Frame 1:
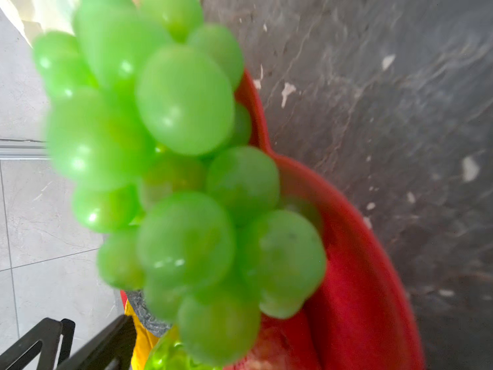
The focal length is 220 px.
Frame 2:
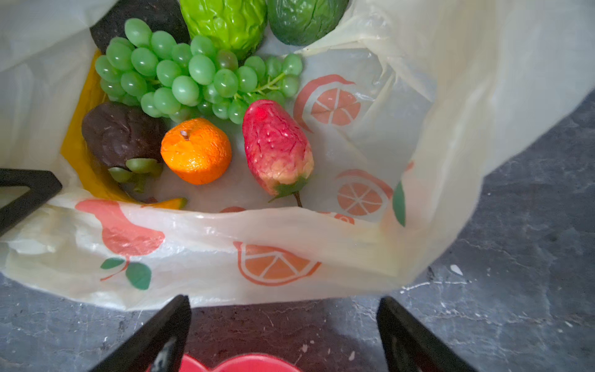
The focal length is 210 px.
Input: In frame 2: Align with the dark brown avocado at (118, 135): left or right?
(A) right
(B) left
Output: B
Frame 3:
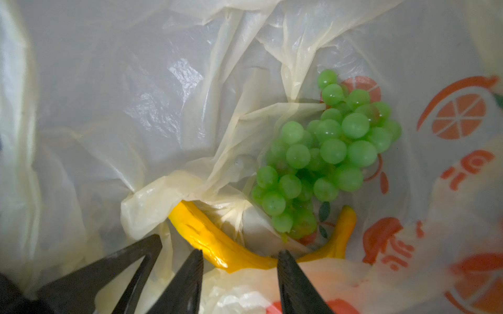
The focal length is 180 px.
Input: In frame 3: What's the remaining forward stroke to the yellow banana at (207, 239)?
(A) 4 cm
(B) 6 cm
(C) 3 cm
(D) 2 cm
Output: A
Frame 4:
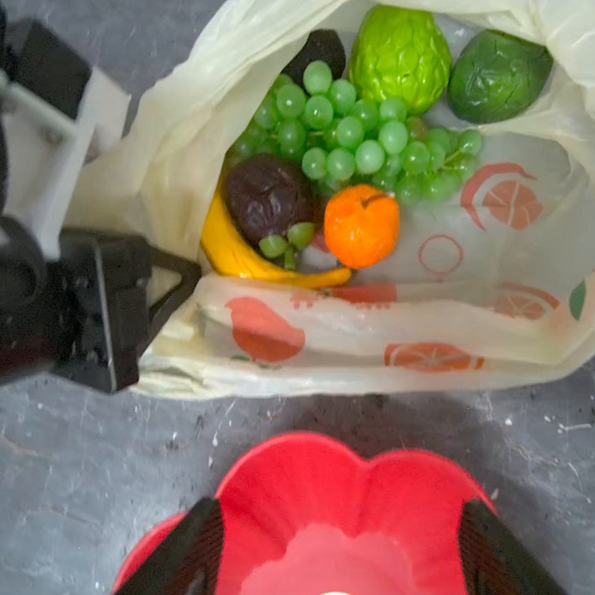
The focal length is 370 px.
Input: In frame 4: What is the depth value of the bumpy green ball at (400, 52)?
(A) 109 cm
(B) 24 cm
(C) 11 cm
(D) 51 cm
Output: B
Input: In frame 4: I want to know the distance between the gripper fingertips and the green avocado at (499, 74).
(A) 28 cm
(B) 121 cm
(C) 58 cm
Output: A
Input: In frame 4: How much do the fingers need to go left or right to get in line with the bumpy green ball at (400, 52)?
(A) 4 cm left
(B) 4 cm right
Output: B
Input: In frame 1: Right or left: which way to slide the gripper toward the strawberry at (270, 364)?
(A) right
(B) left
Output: A
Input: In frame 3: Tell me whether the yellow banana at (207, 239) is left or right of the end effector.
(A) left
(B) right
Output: A
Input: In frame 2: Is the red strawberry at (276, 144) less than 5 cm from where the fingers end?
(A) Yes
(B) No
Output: B
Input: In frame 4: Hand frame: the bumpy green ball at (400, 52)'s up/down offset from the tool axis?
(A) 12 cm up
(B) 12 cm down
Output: A
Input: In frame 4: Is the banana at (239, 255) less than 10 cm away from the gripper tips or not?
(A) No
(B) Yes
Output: A
